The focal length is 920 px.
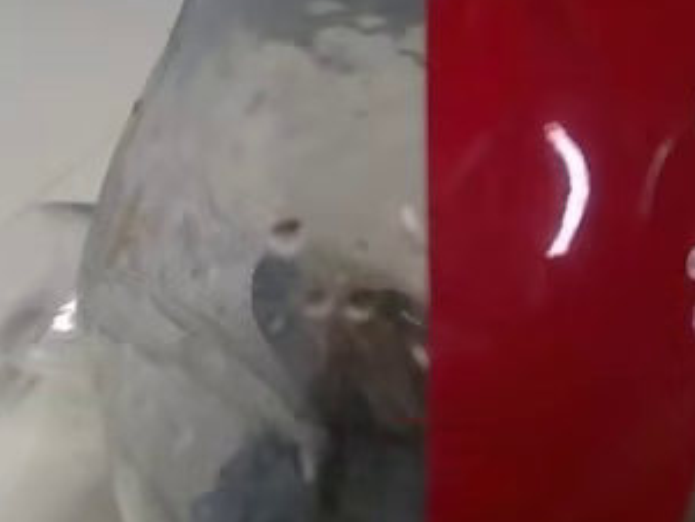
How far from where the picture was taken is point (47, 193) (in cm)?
44.1

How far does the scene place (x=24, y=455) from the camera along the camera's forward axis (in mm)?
306

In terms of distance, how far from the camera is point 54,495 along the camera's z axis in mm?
292

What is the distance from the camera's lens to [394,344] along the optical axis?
147mm

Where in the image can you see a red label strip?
(575, 168)
